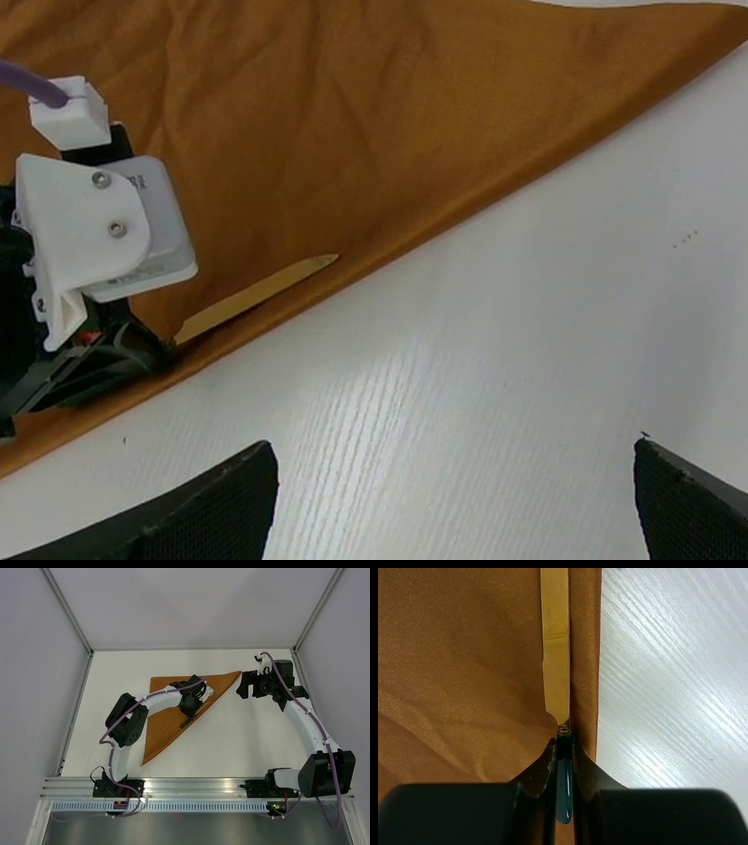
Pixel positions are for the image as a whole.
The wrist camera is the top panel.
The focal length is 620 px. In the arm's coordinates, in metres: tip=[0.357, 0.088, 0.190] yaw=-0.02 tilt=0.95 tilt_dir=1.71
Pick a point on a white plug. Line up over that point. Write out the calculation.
White plug: at (75, 115)
Going straight down, the gripper lands at: (527, 422)
Offset right in the picture ~ -0.132 m
Offset up in the picture ~ 0.106 m
Picture right, in the arm's axes = (cos(yaw), sin(yaw)) = (cos(-0.02), sin(-0.02)) = (1.000, -0.020)
Picture up, in the arm's axes = (-sin(yaw), cos(yaw)) = (0.020, 1.000)
Move = offset right * picture right + offset up * picture up = -0.132 * (1.000, -0.020) + 0.106 * (0.020, 1.000) = (-0.130, 0.109) m
Target = tip + move = (0.357, 0.088) + (-0.130, 0.109) = (0.227, 0.197) m
Distance to move = sqrt((-0.130)**2 + 0.109**2) = 0.170 m
Lined up before moving (within 0.02 m)? 0.170 >= 0.02, so no
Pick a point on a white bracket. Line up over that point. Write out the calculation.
White bracket: at (105, 229)
Going straight down, the gripper lands at: (527, 422)
Offset right in the picture ~ -0.126 m
Offset up in the picture ~ 0.069 m
Picture right, in the arm's axes = (cos(yaw), sin(yaw)) = (cos(-0.02), sin(-0.02)) = (1.000, -0.020)
Picture up, in the arm's axes = (-sin(yaw), cos(yaw)) = (0.020, 1.000)
Move = offset right * picture right + offset up * picture up = -0.126 * (1.000, -0.020) + 0.069 * (0.020, 1.000) = (-0.125, 0.072) m
Target = tip + move = (0.357, 0.088) + (-0.125, 0.072) = (0.232, 0.160) m
Distance to move = sqrt((-0.125)**2 + 0.072**2) = 0.144 m
Lined up before moving (within 0.02 m)? 0.144 >= 0.02, so no
